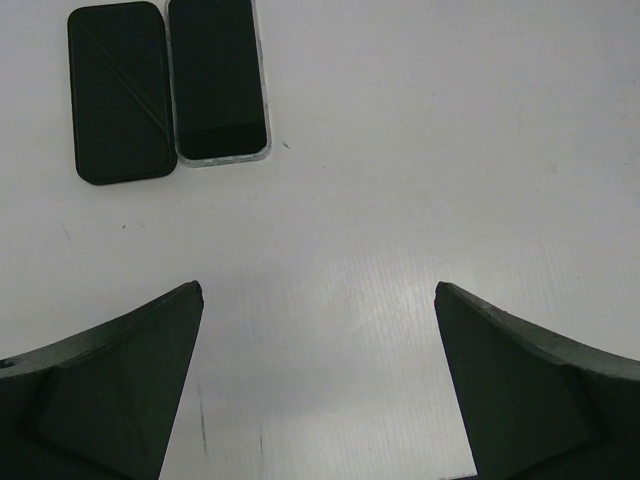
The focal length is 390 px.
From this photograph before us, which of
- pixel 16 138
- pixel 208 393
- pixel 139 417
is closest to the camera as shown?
pixel 139 417

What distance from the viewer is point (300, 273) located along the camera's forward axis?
0.304 meters

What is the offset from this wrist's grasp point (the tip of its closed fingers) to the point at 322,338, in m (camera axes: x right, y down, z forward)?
(0.002, 0.053, 0.148)

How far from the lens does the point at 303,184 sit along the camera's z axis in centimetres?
31.5

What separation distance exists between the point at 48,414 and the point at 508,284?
1.030ft

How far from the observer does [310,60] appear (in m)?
0.331

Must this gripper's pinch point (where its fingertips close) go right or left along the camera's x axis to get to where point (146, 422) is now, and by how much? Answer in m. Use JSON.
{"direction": "left", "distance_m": 0.045}

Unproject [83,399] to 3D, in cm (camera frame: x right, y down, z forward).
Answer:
(-4.7, 3.0, 7.6)

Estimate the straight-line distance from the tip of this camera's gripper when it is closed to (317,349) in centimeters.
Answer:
15.9

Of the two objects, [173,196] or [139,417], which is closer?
[139,417]

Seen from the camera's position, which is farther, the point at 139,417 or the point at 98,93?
the point at 98,93

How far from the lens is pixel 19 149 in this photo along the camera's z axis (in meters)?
0.306

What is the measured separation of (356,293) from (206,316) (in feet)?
0.378

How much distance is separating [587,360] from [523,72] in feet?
1.123

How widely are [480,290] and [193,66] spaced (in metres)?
0.293

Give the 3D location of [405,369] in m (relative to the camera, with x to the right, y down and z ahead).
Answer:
(0.063, 0.094, 0.298)

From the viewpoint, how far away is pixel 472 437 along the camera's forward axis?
11.4 centimetres

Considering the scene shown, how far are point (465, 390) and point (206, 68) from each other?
30.6 cm

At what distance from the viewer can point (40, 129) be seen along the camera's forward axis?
30.9 centimetres

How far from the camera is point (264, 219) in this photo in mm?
309

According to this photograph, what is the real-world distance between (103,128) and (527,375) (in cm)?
33.0

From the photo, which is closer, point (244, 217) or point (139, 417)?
point (139, 417)

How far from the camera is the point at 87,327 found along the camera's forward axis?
28.9 cm

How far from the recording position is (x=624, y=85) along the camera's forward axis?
1.132ft

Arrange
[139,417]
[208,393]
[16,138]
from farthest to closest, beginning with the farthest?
[16,138] → [208,393] → [139,417]

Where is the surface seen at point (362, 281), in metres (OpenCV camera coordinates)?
(0.031, 0.027, 0.306)

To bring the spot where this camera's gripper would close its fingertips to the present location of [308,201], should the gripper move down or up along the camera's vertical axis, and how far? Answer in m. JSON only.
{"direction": "up", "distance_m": 0.053}
